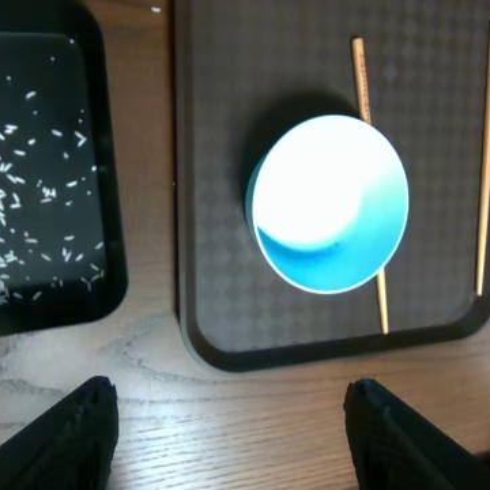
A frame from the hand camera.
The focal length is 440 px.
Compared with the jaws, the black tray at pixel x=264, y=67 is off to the right.
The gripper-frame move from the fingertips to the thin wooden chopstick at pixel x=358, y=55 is ten centimetres right, five centimetres up and thirty centimetres forward.
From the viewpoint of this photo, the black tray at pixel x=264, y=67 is thirty-two centimetres away.
